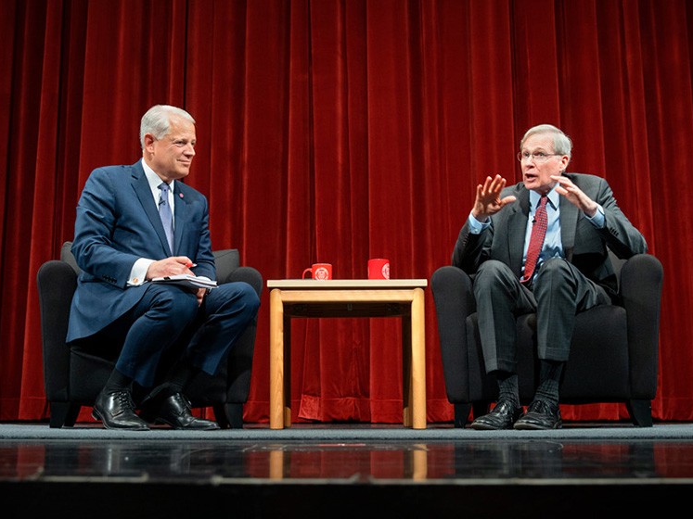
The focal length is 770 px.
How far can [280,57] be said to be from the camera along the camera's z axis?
383 cm

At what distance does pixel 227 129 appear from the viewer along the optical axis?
149 inches

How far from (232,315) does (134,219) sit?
469mm

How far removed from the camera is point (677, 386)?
357 centimetres

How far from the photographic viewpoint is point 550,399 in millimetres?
2321

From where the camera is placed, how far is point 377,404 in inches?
138

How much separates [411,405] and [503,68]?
1864 millimetres

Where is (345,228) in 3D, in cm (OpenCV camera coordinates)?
(0, -15, 371)

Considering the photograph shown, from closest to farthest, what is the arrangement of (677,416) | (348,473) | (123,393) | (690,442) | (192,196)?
(348,473)
(690,442)
(123,393)
(192,196)
(677,416)

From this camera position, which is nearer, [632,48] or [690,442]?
[690,442]

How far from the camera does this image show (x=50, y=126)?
12.6 ft

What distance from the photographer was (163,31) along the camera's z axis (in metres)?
3.91

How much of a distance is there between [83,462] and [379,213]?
2.62 m

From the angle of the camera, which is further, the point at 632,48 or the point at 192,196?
the point at 632,48

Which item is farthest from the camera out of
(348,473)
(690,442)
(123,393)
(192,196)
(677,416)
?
(677,416)

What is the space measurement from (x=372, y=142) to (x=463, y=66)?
1.94 feet

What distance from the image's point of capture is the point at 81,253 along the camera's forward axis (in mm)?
2472

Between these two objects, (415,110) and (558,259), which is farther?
(415,110)

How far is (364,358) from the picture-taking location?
3622mm

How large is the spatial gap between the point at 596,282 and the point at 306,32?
2007 mm

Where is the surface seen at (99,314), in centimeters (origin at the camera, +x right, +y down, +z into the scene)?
(-77, 17, 242)

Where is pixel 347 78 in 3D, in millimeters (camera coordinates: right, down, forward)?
(5, -892, 3803)

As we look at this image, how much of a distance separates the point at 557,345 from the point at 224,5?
98.4 inches
